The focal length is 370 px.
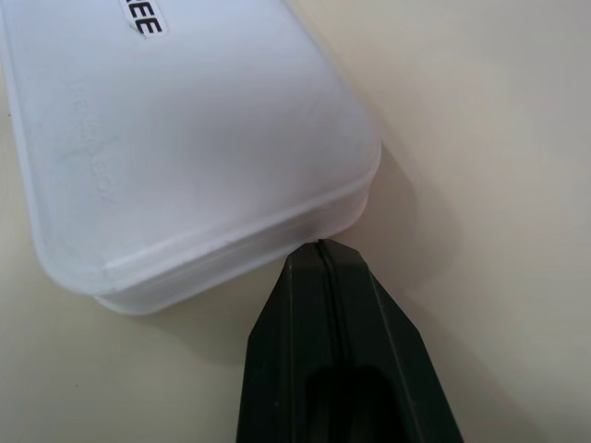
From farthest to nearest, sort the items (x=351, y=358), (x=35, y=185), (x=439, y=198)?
(x=439, y=198) → (x=35, y=185) → (x=351, y=358)

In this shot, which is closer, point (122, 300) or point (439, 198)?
point (122, 300)

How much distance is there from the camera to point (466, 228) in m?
0.108

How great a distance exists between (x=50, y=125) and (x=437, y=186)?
109 mm

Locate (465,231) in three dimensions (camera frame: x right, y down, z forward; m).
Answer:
(0.052, 0.003, 0.107)

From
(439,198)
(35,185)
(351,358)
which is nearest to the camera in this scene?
(351,358)

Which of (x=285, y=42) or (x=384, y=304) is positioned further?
(x=285, y=42)

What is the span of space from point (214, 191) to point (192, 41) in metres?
0.051

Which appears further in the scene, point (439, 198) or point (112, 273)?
point (439, 198)

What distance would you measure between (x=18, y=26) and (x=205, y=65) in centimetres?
5.5

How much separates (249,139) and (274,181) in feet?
0.045

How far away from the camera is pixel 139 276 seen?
0.075m

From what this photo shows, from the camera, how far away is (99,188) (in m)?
0.082

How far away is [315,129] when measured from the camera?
0.091 meters

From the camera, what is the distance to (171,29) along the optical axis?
0.347ft

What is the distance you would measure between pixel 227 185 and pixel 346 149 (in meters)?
0.030

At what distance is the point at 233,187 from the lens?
0.272 ft

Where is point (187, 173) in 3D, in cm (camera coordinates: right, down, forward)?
(-2.4, -1.1, 8.4)

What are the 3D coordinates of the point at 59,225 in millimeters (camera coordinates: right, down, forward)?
(-50, 1, 77)

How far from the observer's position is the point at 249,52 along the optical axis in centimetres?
10.3

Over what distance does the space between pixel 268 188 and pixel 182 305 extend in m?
0.039

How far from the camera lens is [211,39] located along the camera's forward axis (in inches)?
4.14

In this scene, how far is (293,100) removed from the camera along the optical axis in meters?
0.095
